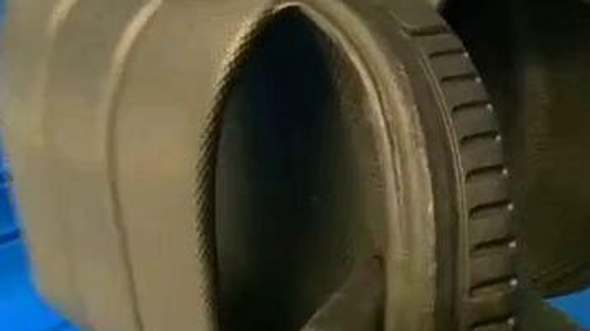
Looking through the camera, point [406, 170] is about 79 mm away.
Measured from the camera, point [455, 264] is 76 mm away.
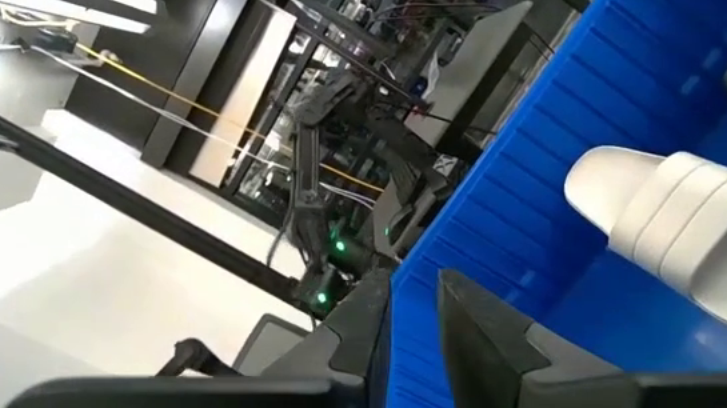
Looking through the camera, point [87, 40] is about 3022 mm away.
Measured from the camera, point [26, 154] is 739 mm away.
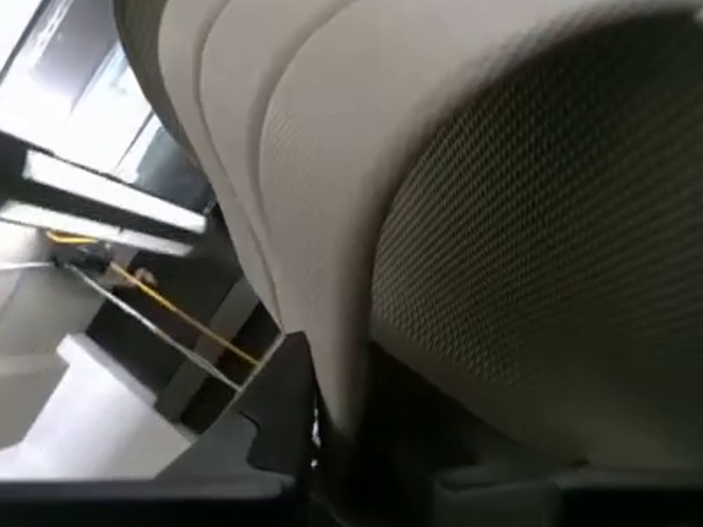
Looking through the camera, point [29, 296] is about 2762 mm away.
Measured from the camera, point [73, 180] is 1448 mm away.
